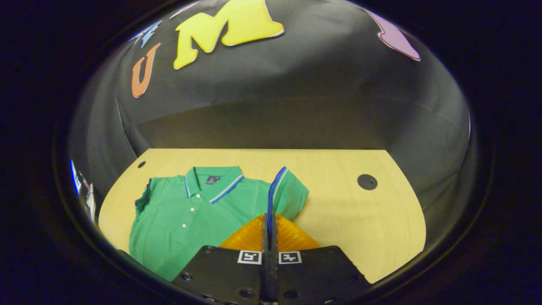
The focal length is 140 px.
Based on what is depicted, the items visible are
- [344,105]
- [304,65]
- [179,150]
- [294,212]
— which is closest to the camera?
[294,212]

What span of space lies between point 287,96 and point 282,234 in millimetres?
282

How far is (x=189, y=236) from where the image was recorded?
172 millimetres

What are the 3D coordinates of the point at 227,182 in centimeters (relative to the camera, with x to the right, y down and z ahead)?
(-10.3, 8.0, 30.0)

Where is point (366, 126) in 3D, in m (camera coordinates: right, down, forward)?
(0.247, -0.078, 0.283)

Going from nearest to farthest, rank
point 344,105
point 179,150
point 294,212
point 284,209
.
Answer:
1. point 284,209
2. point 294,212
3. point 344,105
4. point 179,150

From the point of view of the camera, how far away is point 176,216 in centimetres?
21.3

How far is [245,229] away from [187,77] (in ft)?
1.388

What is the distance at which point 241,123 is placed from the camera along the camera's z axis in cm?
34.9

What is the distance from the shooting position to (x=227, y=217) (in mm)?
217

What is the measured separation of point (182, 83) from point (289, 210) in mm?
452

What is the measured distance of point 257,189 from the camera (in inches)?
10.88

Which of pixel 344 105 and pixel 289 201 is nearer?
pixel 289 201

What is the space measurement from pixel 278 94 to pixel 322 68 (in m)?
0.117

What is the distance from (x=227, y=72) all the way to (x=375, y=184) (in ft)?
1.471

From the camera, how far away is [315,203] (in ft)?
0.746

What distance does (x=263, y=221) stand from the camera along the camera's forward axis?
4.49 inches

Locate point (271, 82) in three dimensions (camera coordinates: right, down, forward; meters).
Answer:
(0.001, -0.170, 0.254)

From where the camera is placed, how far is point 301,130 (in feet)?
1.106

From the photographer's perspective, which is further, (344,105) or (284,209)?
(344,105)

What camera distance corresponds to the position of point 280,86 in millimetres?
258

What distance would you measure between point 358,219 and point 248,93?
14.56 inches

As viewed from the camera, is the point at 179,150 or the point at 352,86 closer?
the point at 352,86
